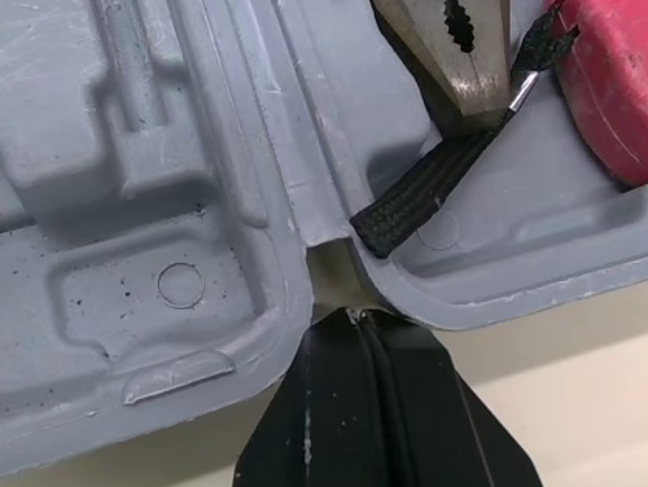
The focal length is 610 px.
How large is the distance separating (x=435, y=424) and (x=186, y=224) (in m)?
0.06

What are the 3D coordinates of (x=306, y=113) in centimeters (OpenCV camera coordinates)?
(-0.3, -2.0, 9.7)

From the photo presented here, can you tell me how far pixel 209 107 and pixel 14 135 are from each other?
0.03 m

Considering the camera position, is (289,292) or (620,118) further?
(620,118)

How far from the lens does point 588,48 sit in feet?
0.36

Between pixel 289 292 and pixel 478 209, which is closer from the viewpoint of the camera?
pixel 289 292

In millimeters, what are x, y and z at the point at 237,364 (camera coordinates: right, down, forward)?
(-12, 17, 83)

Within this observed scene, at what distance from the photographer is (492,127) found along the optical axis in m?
0.11

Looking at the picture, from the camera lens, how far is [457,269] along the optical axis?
9.9 centimetres

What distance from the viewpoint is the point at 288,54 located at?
0.10 meters

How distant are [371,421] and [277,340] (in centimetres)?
2.2

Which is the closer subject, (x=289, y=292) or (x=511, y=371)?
(x=289, y=292)

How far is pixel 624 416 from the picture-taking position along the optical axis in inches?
4.46

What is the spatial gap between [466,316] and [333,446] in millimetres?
35

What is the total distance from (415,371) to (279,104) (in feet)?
0.15

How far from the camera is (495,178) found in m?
0.12

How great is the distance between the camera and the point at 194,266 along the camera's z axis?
0.11 meters

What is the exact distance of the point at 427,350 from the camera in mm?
83

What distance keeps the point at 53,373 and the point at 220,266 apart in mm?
33

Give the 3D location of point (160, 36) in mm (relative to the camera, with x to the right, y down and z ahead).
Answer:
(-27, -34, 101)

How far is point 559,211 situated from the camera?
0.12 metres
